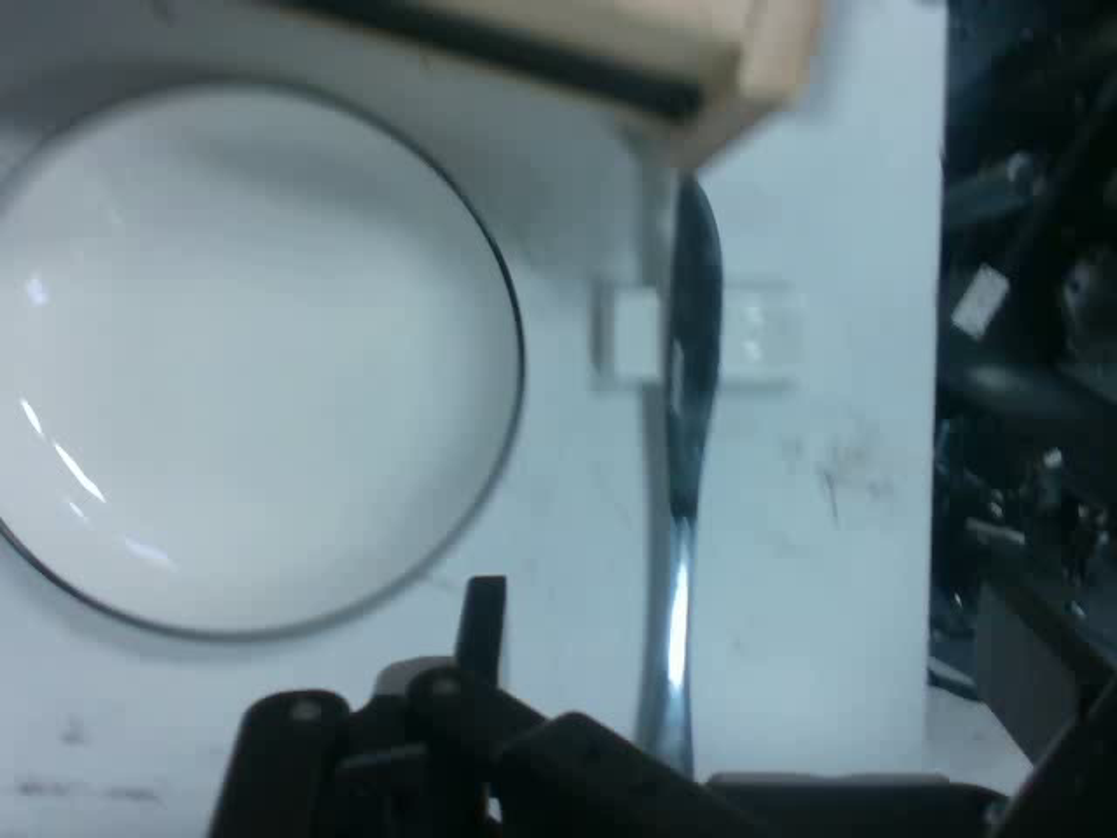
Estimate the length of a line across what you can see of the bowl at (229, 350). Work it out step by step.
Physical size ≈ 17.9 cm
Edges: (260, 84), (260, 636)
Size in the image = 636 - 84 = 552 px
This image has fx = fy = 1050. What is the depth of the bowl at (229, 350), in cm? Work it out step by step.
Distance from the camera = focal length × physical size / size in the image = 1050 × 17.9 / 552 = 34.0 cm
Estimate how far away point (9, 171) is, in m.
0.339
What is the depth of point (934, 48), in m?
0.386
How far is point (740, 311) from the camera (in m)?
0.368
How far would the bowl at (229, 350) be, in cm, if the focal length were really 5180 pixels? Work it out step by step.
Distance from the camera = focal length × physical size / size in the image = 5180 × 17.9 / 552 = 168.0 cm
